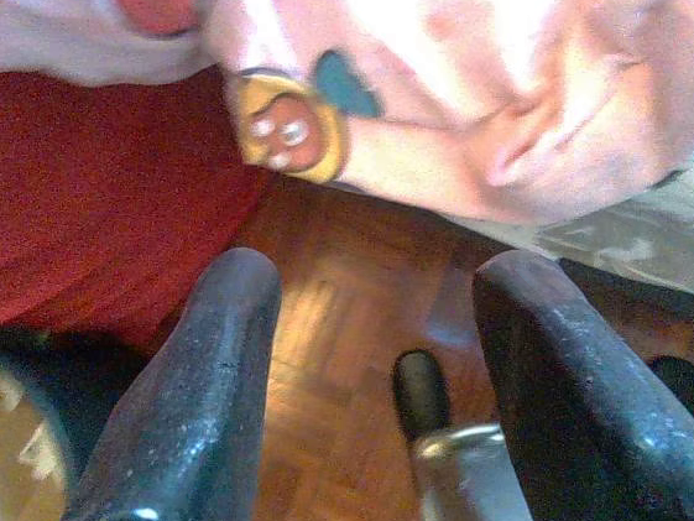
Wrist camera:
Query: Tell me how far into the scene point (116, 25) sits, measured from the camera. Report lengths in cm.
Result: 27.4cm.
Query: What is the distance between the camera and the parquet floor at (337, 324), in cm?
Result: 68.5cm.
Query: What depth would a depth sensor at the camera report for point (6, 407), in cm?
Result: 54.1cm.
